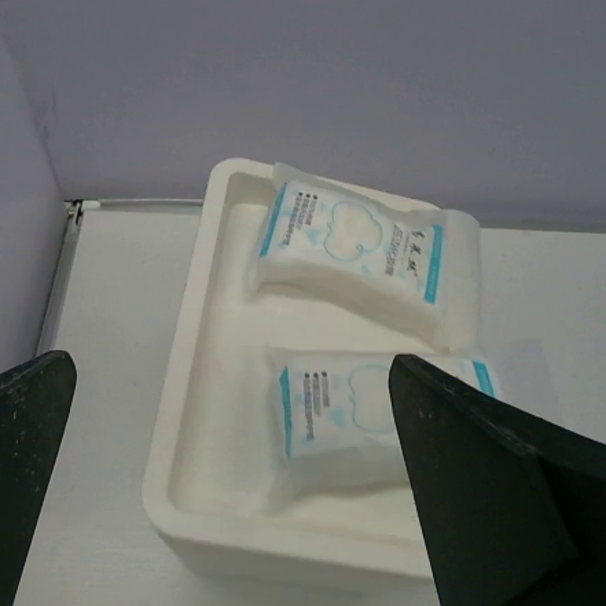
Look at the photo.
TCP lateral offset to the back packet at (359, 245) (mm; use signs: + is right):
+78
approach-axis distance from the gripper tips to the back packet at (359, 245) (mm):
182
